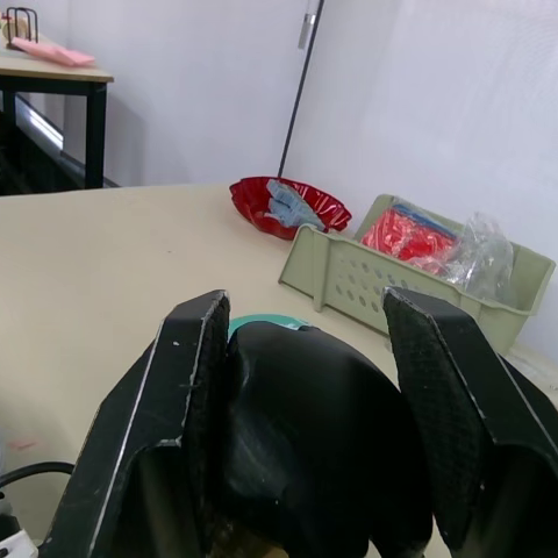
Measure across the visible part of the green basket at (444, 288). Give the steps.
Actual size ≈ 29.0 cm
Edges: (297, 231), (525, 319)
Apparent size = √((525 - 297)² + (319 - 231)²) = 244 px
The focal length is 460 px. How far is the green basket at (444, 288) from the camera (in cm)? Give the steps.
Distance = focal length · actual size / apparent size = 460 · 29.0 / 244 = 54.7 cm
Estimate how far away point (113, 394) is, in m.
0.064
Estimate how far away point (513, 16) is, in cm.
69.3
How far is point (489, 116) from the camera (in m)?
0.734
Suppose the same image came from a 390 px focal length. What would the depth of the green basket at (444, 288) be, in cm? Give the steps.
Distance = focal length · actual size / apparent size = 390 · 29.0 / 244 = 46.4 cm
